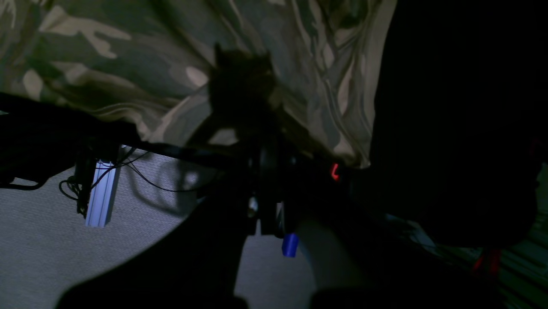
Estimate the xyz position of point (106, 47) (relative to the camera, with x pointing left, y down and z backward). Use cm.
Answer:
(11.9, -7.5, -16.4)

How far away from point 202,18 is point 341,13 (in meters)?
0.118

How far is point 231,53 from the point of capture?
18.9 centimetres

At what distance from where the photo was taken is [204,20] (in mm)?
178

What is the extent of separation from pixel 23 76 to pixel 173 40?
0.105 m

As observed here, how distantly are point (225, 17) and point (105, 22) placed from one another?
0.083 metres

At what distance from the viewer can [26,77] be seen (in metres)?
0.162

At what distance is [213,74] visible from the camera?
0.186 m

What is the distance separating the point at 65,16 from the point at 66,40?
0.015 meters

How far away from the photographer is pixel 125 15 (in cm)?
16.5

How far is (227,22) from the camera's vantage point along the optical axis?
18.1cm

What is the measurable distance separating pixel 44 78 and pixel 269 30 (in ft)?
0.544

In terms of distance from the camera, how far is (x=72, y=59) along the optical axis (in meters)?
0.161

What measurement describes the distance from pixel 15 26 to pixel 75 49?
0.040 m

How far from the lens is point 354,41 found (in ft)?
0.690

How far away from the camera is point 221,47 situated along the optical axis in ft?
0.610

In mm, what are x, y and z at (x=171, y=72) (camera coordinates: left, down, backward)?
(77, -62, -175)

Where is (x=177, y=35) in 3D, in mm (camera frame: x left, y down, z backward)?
(73, -90, -178)
